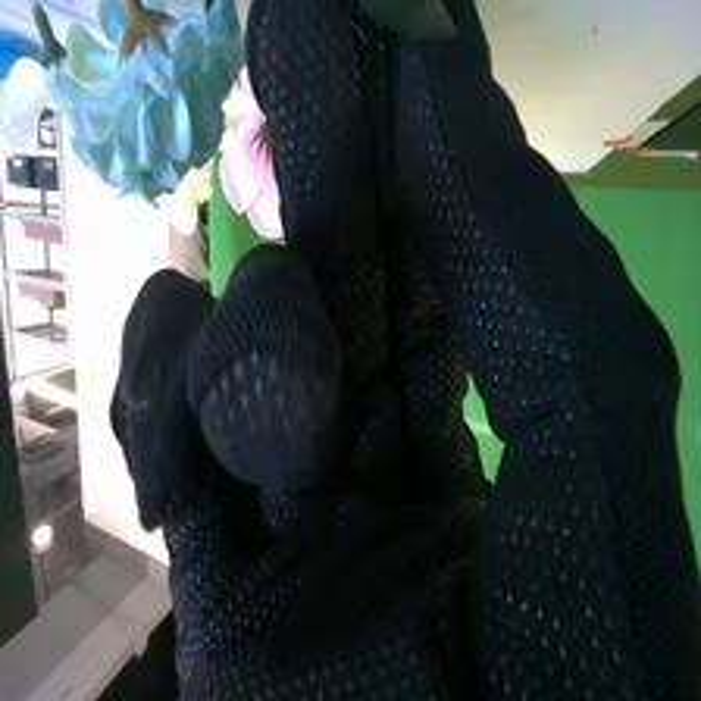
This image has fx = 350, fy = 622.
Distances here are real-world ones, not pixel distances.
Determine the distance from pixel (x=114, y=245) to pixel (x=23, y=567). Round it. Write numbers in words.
one hundred ninety-seven centimetres
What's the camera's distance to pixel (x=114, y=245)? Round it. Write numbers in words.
two hundred twenty-two centimetres
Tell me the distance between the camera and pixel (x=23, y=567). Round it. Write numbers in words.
fifty-nine centimetres
